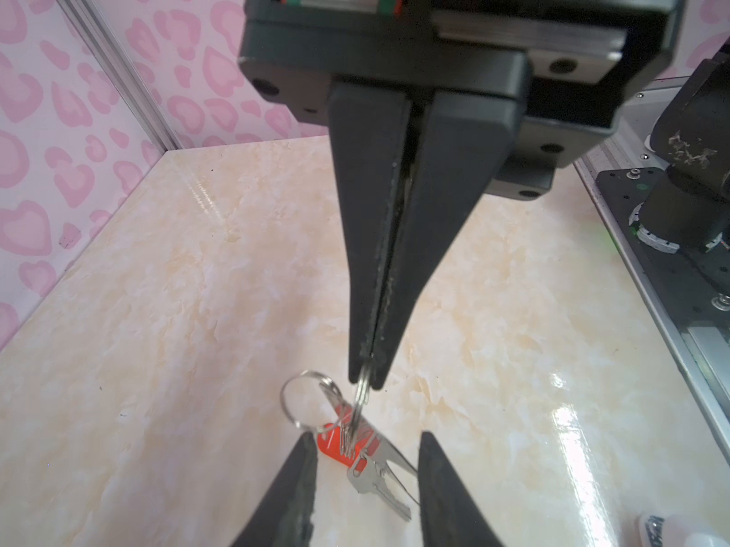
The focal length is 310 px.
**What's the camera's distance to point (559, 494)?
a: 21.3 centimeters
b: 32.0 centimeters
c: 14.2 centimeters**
a

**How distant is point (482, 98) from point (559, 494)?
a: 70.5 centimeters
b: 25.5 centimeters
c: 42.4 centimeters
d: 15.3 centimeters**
b

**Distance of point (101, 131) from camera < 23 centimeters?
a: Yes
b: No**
b

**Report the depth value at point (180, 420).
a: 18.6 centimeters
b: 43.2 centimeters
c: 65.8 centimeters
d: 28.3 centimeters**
d

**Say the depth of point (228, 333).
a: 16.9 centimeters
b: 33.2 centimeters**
b

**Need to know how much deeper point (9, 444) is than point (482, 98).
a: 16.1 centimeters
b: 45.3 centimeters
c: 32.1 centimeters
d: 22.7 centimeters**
d

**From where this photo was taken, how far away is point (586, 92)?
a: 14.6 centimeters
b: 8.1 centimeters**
b

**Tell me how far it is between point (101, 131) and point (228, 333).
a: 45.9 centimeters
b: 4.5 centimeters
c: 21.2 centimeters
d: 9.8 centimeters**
a

